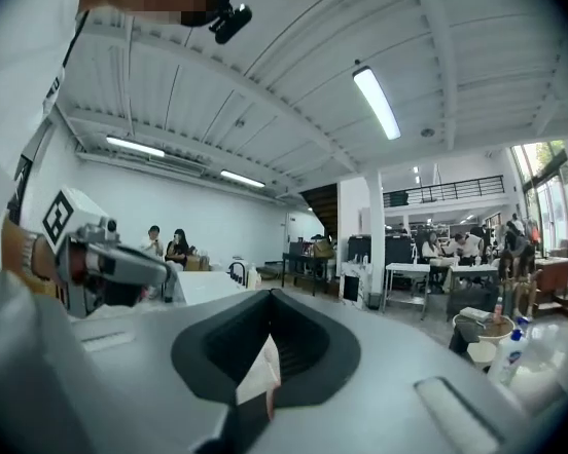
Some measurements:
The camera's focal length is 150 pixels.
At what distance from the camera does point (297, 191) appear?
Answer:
Estimated at 447.0 centimetres.
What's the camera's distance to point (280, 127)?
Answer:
224.6 centimetres, roughly.
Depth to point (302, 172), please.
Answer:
Depth: 389.2 centimetres.
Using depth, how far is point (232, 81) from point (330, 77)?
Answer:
About 109.6 centimetres apart.
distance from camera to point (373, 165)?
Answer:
Roughly 295.9 centimetres.
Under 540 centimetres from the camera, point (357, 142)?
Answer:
Yes
